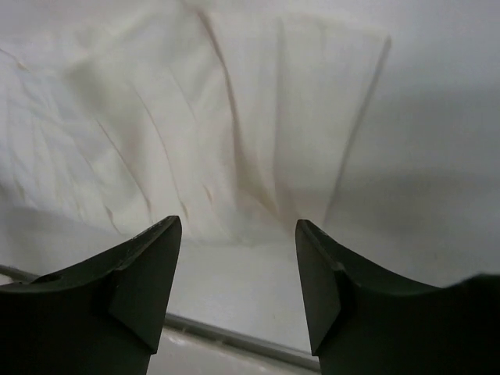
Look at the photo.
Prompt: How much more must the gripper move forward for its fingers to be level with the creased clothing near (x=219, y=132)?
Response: 10.6 centimetres.

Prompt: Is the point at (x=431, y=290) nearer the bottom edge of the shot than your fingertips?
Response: Yep.

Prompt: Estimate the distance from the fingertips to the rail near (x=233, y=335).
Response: 25.4 centimetres.

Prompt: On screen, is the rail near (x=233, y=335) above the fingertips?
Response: Nope.

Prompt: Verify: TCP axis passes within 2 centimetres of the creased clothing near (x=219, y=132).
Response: Nope.

